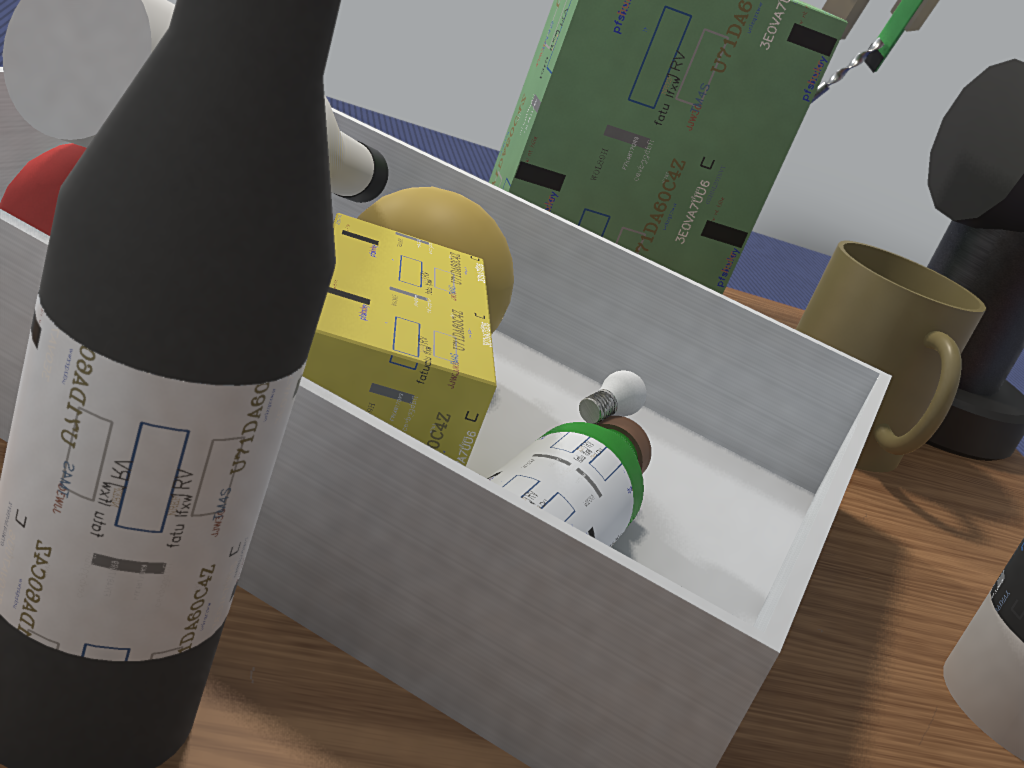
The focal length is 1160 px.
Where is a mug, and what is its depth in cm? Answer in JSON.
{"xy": [895, 340], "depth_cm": 62.4}
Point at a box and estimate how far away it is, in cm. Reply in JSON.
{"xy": [665, 121], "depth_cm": 70.0}
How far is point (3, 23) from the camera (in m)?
4.20
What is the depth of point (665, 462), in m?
0.56
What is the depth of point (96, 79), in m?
0.39
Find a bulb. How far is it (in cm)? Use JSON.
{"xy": [614, 397], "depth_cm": 49.0}
